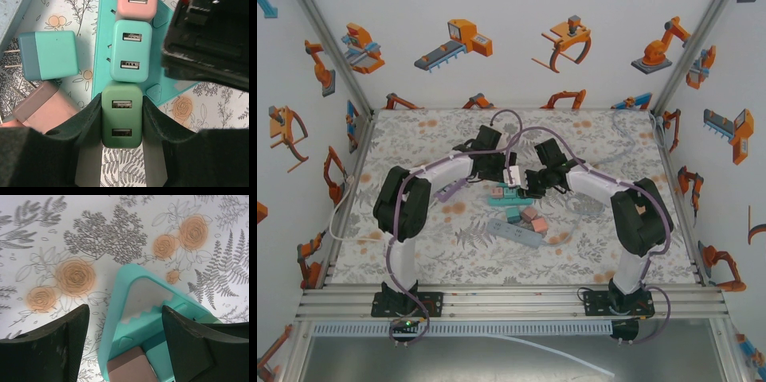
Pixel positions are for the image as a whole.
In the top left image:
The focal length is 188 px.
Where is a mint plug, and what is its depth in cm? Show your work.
Location: (130, 52)
Endpoints: (128, 81), (133, 21)
Apparent size = √((133 - 128)² + (81 - 21)²) = 60 px
Physical size ≈ 3.7 cm
Distance = focal length × physical size / apparent size = 188 × 3.7 / 60 = 11.6 cm
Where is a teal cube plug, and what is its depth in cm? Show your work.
Location: (51, 54)
Endpoints: (21, 58), (76, 52)
Apparent size = √((76 - 21)² + (58 - 52)²) = 55 px
Physical size ≈ 4.5 cm
Distance = focal length × physical size / apparent size = 188 × 4.5 / 55 = 15.4 cm
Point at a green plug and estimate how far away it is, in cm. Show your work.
Location: (121, 125)
Endpoints: (122, 82), (122, 148)
Apparent size = 148 - 82 = 66 px
Physical size ≈ 4.0 cm
Distance = focal length × physical size / apparent size = 188 × 4.0 / 66 = 11.4 cm
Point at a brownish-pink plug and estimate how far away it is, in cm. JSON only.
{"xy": [44, 109], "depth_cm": 16.1}
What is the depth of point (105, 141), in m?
0.07
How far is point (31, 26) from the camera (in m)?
0.18
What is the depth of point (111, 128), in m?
0.10
